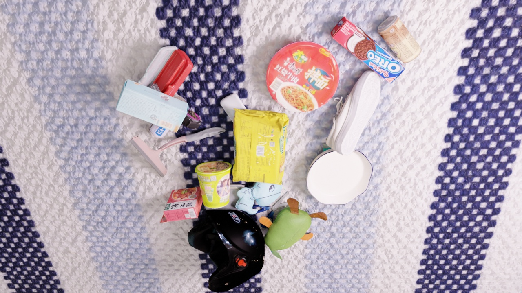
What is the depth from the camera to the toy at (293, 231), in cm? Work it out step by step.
Opposite edges: (270, 251), (324, 213)
Physical size across the line of sight: about 21.9 cm
Size in pixels = sqrt((324 - 270)^2 + (251 - 213)^2) = 66 px
Focal length: about 370 px
Distance from the camera = focal length * physical size / size in pixels = 370 * 21.9 / 66 = 122.8 cm
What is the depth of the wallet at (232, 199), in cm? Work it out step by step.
Opposite edges: (205, 208), (244, 184)
Physical size across the line of sight: about 15.0 cm
Size in pixels = sqrt((244 - 205)^2 + (208 - 184)^2) = 46 px
Distance from the camera = focal length * physical size / size in pixels = 370 * 15.0 / 46 = 120.7 cm
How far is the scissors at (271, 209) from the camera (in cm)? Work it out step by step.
Opposite edges: (255, 220), (290, 195)
Physical size across the line of sight: about 14.6 cm
Size in pixels = sqrt((290 - 255)^2 + (220 - 195)^2) = 43 px
Distance from the camera = focal length * physical size / size in pixels = 370 * 14.6 / 43 = 125.6 cm
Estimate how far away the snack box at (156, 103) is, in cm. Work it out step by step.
Opposite edges: (120, 93), (184, 118)
Physical size across the line of sight: about 18.2 cm
Size in pixels = sqrt((184 - 120)^2 + (118 - 93)^2) = 69 px
Distance from the camera = focal length * physical size / size in pixels = 370 * 18.2 / 69 = 97.6 cm
